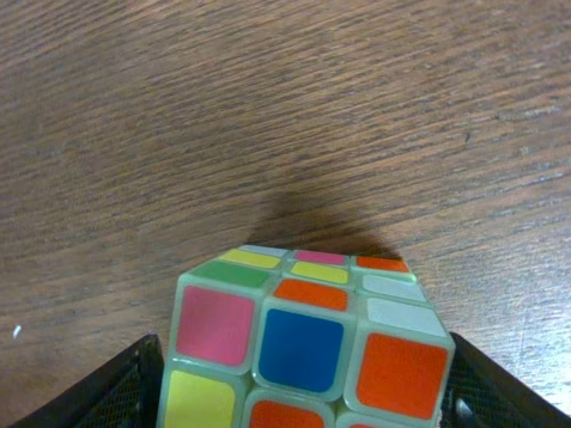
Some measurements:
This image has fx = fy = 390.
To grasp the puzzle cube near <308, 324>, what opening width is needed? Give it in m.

A gripper closing on the puzzle cube near <308, 324> needs an opening of about 0.018 m.

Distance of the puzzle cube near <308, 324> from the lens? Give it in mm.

From the lens, the puzzle cube near <308, 324> is about 74 mm away.

